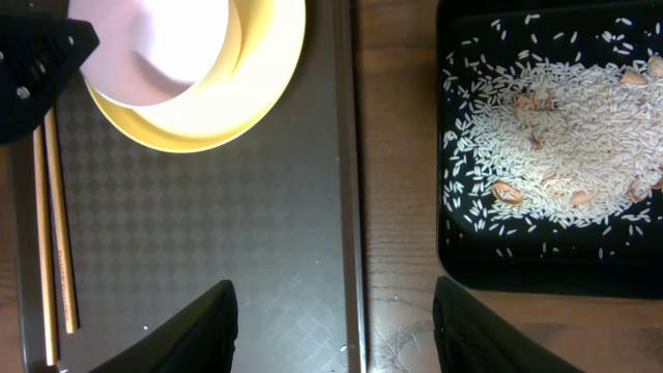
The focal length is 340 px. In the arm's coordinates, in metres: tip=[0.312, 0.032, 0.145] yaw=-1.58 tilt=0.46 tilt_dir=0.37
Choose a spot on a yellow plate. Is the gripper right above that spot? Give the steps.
Yellow plate: pixel (192, 124)
Spot straight below the gripper: (367, 232)
Gap right in the picture: about -0.138 m
Gap up in the picture: about 0.082 m
Picture right, in the arm's axes = (cos(yaw), sin(yaw)) = (cos(-1.58), sin(-1.58)) = (-0.009, -1.000)
Picture up, in the arm's axes = (-sin(yaw), cos(yaw)) = (1.000, -0.009)
Move = gap right * picture right + gap up * picture up = -0.138 * (-0.009, -1.000) + 0.082 * (1.000, -0.009) = (0.083, 0.137) m
New position = tip + move = (0.312, 0.032) + (0.083, 0.137) = (0.395, 0.169) m
Length of the move = sqrt(0.083^2 + 0.137^2) = 0.160 m
Lined up (within 0.02 m)? 0.160 >= 0.02, so no
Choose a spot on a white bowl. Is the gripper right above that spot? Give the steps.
White bowl: pixel (171, 39)
Spot straight below the gripper: (367, 232)
Gap right in the picture: about -0.155 m
Gap up in the picture: about 0.149 m
Picture right, in the arm's axes = (cos(yaw), sin(yaw)) = (cos(-1.58), sin(-1.58)) = (-0.009, -1.000)
Picture up, in the arm's axes = (-sin(yaw), cos(yaw)) = (1.000, -0.009)
Move = gap right * picture right + gap up * picture up = -0.155 * (-0.009, -1.000) + 0.149 * (1.000, -0.009) = (0.150, 0.154) m
New position = tip + move = (0.312, 0.032) + (0.150, 0.154) = (0.462, 0.186) m
Length of the move = sqrt(0.150^2 + 0.154^2) = 0.215 m
Lined up (within 0.02 m)? 0.215 >= 0.02, so no
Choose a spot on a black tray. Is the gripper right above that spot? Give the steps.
Black tray: pixel (570, 270)
Spot straight below the gripper: (367, 232)
Gap right in the picture: about 0.132 m
Gap up in the picture: about -0.020 m
Picture right, in the arm's axes = (cos(yaw), sin(yaw)) = (cos(-1.58), sin(-1.58)) = (-0.009, -1.000)
Picture up, in the arm's axes = (-sin(yaw), cos(yaw)) = (1.000, -0.009)
Move = gap right * picture right + gap up * picture up = 0.132 * (-0.009, -1.000) + (-0.020) * (1.000, -0.009) = (-0.021, -0.132) m
New position = tip + move = (0.312, 0.032) + (-0.021, -0.132) = (0.291, -0.100) m
Length of the move = sqrt((-0.021)^2 + (-0.132)^2) = 0.134 m
Lined up (within 0.02 m)? 0.134 >= 0.02, so no
